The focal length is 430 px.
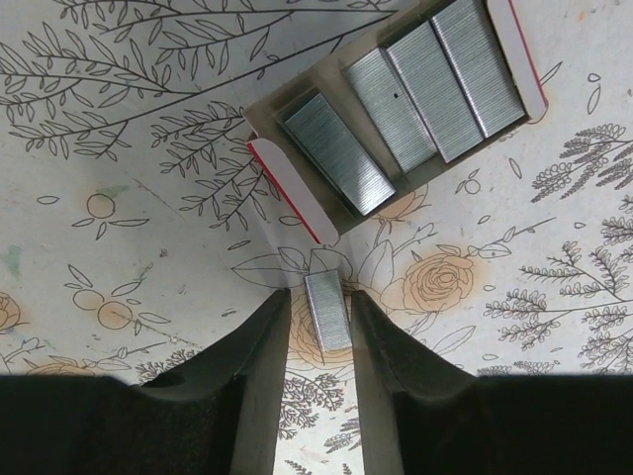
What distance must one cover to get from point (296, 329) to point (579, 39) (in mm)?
127

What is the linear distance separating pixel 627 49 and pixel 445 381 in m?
0.112

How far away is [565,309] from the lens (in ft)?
0.539

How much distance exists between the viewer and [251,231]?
136 mm

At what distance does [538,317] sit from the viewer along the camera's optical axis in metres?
0.165

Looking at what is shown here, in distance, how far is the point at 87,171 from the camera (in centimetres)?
12.3

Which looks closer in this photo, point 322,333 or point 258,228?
point 258,228

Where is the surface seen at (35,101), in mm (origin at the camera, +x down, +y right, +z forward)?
(-36, -74, 113)

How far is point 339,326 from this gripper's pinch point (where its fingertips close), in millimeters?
16

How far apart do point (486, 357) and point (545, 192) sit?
7.4 cm

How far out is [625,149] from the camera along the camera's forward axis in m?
0.133

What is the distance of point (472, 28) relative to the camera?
0.104m

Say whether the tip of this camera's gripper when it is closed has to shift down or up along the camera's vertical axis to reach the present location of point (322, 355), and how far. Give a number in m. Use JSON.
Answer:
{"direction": "down", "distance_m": 0.026}

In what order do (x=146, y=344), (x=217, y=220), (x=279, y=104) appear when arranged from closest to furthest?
(x=279, y=104)
(x=217, y=220)
(x=146, y=344)

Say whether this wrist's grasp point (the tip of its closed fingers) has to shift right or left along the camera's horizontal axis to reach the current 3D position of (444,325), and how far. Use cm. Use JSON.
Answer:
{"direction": "right", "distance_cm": 4.8}

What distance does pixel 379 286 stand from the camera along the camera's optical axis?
0.497ft

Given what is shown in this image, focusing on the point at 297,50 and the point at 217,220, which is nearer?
the point at 297,50

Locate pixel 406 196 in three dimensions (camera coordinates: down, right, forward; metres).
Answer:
(-0.013, 0.029, 0.135)

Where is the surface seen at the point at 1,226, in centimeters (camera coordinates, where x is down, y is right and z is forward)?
(-0.3, -9.5, 12.9)

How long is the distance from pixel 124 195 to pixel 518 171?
122 millimetres

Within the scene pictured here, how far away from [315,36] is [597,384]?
0.103 metres

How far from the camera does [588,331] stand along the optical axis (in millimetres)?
172

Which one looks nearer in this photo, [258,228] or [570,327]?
[258,228]

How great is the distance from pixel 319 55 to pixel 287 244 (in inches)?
2.29

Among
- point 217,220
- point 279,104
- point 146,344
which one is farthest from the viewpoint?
point 146,344

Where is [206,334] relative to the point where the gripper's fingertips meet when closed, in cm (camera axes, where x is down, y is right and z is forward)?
(1.5, -4.2, 0.7)

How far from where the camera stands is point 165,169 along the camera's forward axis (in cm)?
12.4
